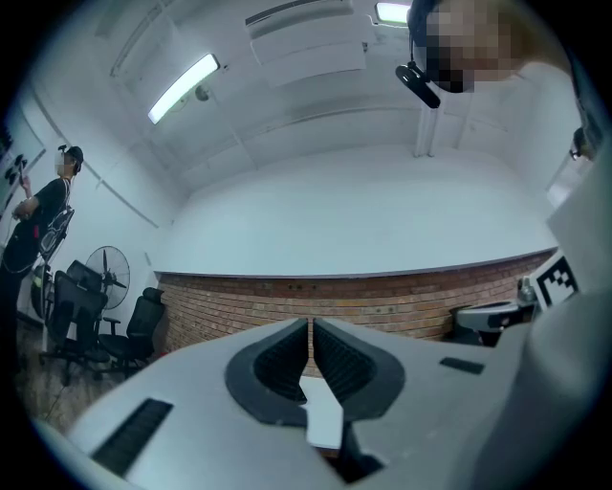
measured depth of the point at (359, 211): 3.6 feet
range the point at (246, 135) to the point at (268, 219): 4.4 feet
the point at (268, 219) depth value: 4.3 feet
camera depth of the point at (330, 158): 5.2 feet
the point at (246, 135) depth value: 5.2 feet
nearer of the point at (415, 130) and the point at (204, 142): the point at (415, 130)
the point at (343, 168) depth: 4.7 feet
